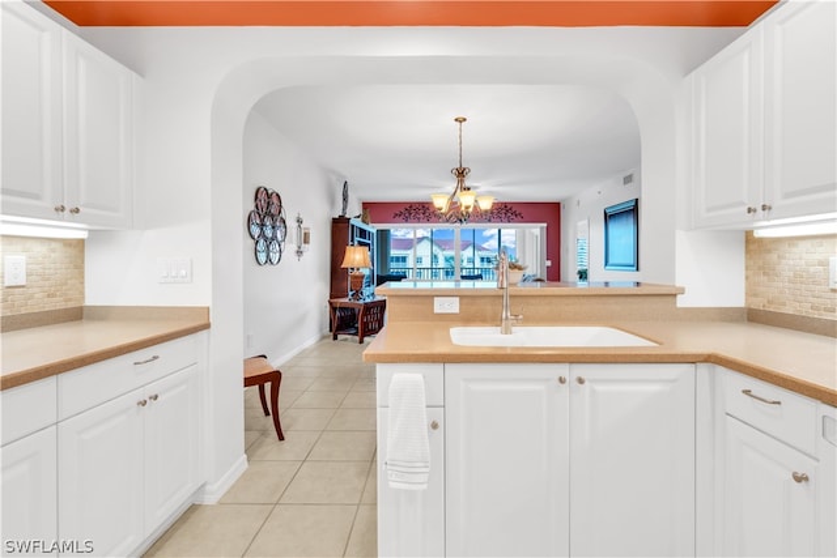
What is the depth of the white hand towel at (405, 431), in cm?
132.1
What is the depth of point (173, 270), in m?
1.980
